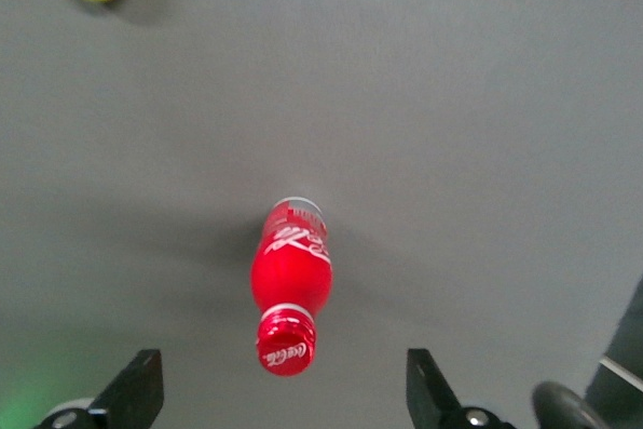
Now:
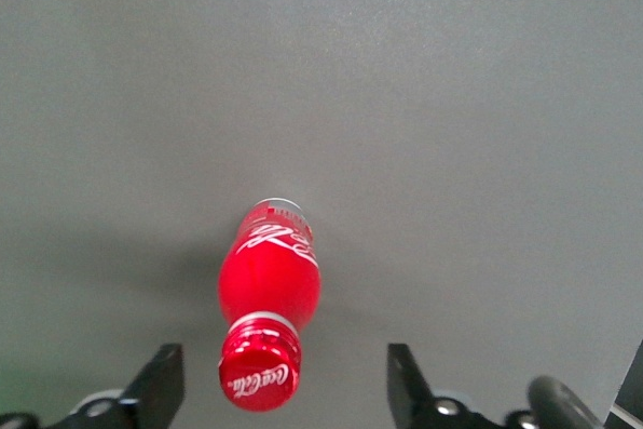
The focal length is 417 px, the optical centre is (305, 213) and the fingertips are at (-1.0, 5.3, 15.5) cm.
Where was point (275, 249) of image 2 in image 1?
[295, 251]
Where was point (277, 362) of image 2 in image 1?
[298, 341]
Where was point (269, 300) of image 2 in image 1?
[291, 294]
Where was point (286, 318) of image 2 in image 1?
[304, 308]
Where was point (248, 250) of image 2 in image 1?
[273, 252]
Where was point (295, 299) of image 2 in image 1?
[311, 292]
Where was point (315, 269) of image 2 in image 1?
[328, 265]
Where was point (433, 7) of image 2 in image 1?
[429, 26]
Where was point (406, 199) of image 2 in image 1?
[409, 196]
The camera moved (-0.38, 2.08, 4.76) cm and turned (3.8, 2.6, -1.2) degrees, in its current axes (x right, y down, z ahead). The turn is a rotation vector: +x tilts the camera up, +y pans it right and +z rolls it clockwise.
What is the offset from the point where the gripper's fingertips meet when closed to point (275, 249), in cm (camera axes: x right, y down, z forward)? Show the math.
Match in image 1: (295, 251)
Lens distortion: small
Corrected for the turn = (295, 251) rotated by (-3.8, -2.6, 1.2) degrees = (275, 279)
Disparity in y = 279 − 249 = 30 px
Pixels from centre = 279 − 213 = 66 px
Depth = (focal length × move down − pixels from centre × move ahead) ÷ disparity = (417 × 2.08 − 66 × 4.76) ÷ 30 = (867.36 − 314.16) ÷ 30 = 553.2 ÷ 30 = 18.4 cm
Right of the camera = (x − centre x) × depth ÷ focal length = (275 − 305) × 18.4 ÷ 417 = -1.3 cm
Down from the camera = (y − centre y) × depth ÷ focal length = (249 − 213) × 18.4 ÷ 417 = 1.6 cm
Offset = (right, down, depth) − fingertips = (-1.3, 1.6, 18.4) − (-1.0, 5.3, 15.5) = (-0.3, -3.7, 2.9) cm
If I closed now, would that point be between the fingertips? no
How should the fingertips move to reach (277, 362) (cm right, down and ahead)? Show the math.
Match in image 1: (298, 341)
Lens distortion: small, but the point shifts too little to triangulate reliably
Depth ≈ 12.3 cm
Right of the camera = (x − centre x) × depth ÷ focal length = (277 − 305) × 12.3 ÷ 417 = -0.8 cm
Down from the camera = (y − centre y) × depth ÷ focal length = (362 − 213) × 12.3 ÷ 417 = 4.4 cm
Offset = (right, down, depth) − fingertips = (-0.8, 4.4, 12.3) − (-1.0, 5.3, 15.5) = (0.2, -0.9, -3.2) cm
If I closed now, would that point be between the fingertips? maybe
